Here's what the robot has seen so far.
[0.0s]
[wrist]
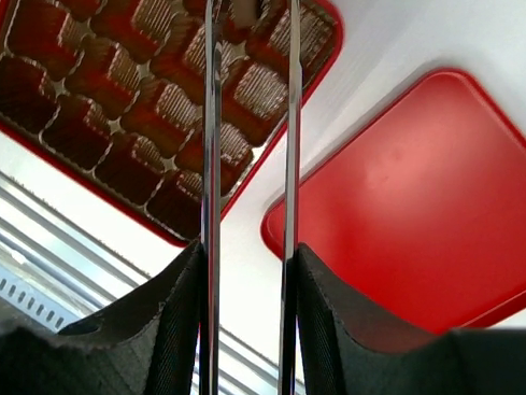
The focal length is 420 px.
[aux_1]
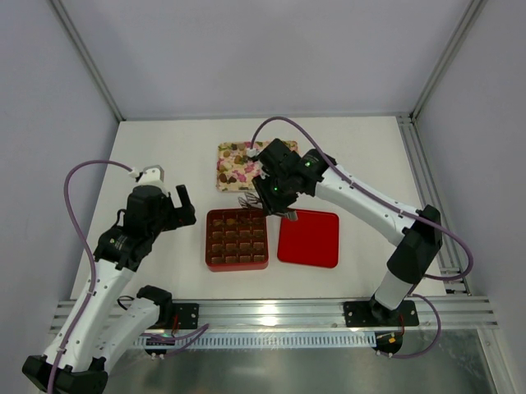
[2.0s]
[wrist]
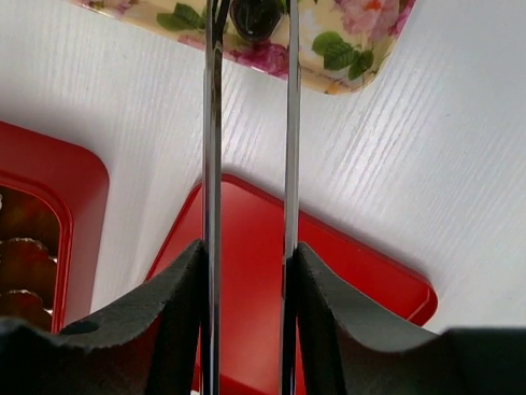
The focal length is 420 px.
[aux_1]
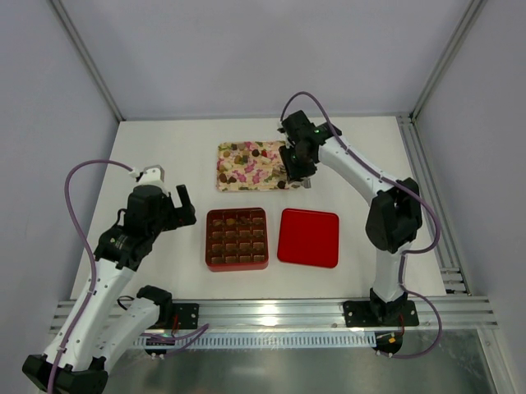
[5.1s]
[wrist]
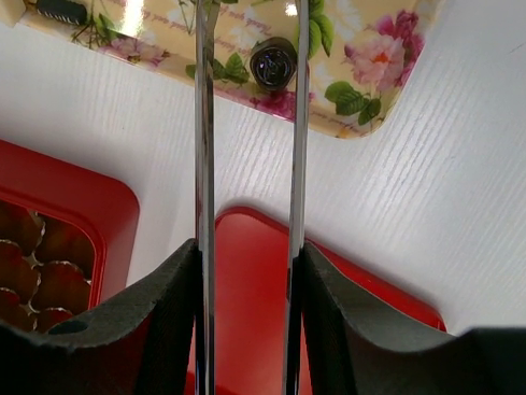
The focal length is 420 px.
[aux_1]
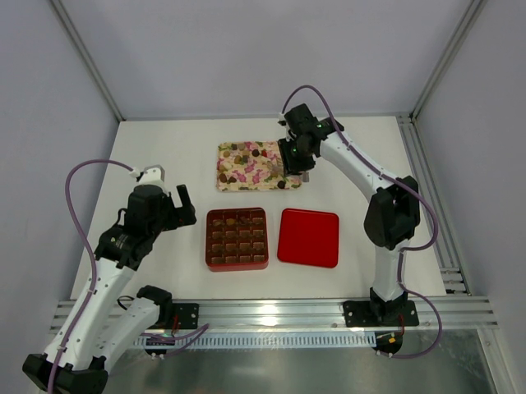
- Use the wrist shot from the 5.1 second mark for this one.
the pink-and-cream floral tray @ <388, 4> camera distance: 8.7 inches
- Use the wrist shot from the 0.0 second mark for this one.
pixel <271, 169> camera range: 12.5 inches
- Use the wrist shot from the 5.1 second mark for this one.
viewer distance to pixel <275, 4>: 8.9 inches
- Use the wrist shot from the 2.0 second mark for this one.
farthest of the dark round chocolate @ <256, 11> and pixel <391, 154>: pixel <391, 154>
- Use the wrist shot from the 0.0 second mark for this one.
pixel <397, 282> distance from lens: 13.2 inches
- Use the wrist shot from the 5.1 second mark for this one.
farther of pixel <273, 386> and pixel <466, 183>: pixel <273, 386>
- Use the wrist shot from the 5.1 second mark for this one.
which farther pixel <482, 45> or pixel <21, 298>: pixel <21, 298>
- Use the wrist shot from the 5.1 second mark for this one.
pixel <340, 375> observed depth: 2.9 inches
